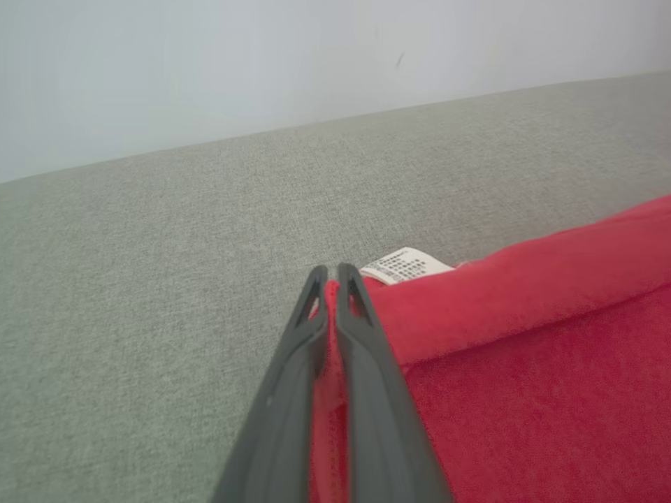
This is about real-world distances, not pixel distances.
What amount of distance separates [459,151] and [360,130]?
0.083m

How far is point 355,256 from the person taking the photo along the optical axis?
173 millimetres

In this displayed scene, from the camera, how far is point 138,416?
0.123m

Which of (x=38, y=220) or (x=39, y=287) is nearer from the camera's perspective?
(x=39, y=287)

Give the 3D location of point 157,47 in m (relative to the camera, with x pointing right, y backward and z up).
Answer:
(-0.199, -0.378, 0.229)

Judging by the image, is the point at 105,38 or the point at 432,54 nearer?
the point at 105,38

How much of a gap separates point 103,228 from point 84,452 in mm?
135

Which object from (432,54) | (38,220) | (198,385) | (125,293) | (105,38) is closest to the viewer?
(198,385)

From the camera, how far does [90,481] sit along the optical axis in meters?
0.108

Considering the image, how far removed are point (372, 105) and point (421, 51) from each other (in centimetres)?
8.9

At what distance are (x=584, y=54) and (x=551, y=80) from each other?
0.056 metres

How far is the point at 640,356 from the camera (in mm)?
137

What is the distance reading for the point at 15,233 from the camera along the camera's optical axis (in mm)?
212

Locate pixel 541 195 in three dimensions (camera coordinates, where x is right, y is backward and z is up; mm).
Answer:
(121, -202, 33)

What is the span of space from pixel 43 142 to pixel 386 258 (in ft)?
1.561

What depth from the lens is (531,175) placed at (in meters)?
0.218

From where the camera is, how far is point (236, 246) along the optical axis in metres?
0.182

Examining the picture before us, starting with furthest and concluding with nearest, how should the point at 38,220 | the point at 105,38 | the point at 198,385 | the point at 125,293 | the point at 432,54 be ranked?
the point at 432,54
the point at 105,38
the point at 38,220
the point at 125,293
the point at 198,385

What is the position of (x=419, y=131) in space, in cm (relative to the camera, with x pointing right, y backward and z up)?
(6.7, -27.5, 9.5)

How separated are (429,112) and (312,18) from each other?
0.210m

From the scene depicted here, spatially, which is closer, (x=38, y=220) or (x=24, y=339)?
(x=24, y=339)

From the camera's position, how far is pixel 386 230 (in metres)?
0.185

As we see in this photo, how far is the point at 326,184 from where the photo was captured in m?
0.222
